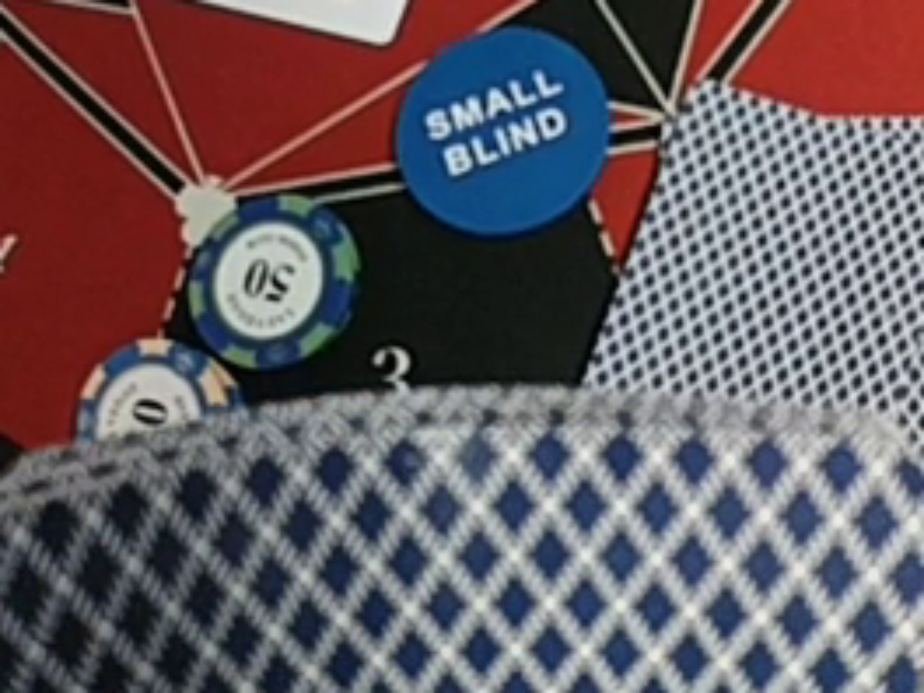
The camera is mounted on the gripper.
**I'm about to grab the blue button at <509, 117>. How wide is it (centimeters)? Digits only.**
4.7

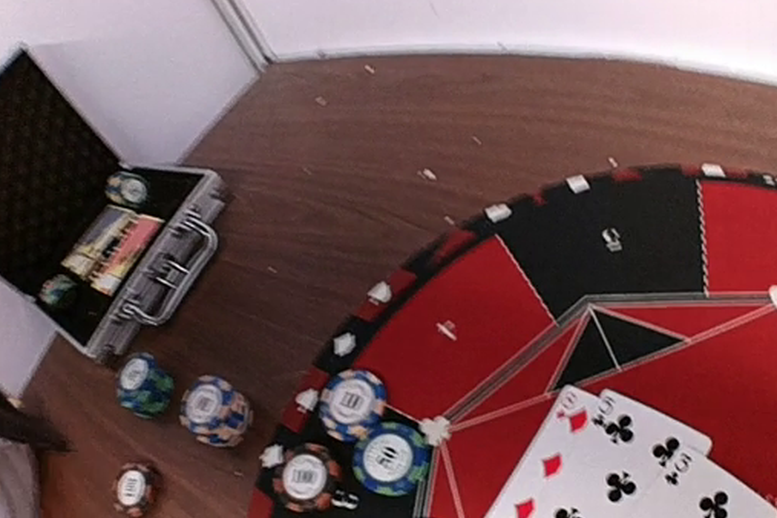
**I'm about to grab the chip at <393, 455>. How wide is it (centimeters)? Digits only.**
4.1

